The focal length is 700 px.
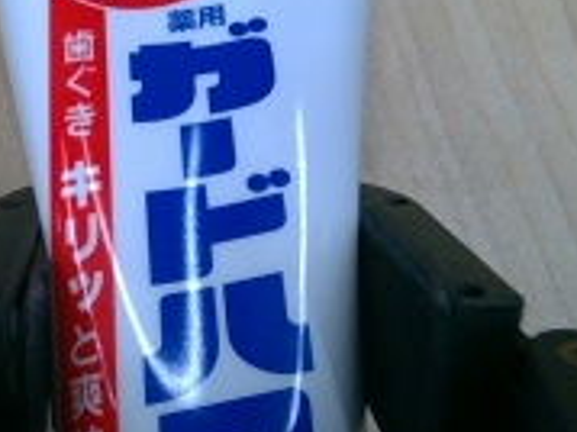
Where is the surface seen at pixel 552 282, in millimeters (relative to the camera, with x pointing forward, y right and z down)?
(128, 42, 11)

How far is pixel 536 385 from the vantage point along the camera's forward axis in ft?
0.227

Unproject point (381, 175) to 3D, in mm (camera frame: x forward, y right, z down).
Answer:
(123, 15, -7)

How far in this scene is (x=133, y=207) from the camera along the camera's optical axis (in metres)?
0.077

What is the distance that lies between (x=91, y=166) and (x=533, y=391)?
0.049 metres

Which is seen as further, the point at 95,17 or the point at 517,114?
the point at 517,114

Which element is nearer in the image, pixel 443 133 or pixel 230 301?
pixel 230 301

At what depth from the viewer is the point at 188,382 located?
0.075 m

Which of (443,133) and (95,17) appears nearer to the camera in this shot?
(95,17)

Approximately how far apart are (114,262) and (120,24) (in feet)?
0.090

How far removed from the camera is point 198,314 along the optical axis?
7.6 cm

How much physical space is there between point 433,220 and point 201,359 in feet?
0.104

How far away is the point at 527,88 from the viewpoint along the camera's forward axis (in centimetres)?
13.0

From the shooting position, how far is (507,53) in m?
0.129

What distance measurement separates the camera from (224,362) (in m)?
0.076

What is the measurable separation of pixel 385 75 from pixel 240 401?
0.069 meters

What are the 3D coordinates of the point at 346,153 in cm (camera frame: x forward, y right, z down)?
(8.6, 0.6, -0.7)

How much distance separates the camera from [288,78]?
0.082 m

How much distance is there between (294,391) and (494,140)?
0.222ft

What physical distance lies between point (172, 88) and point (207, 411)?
3.5 cm

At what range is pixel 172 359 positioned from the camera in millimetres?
75
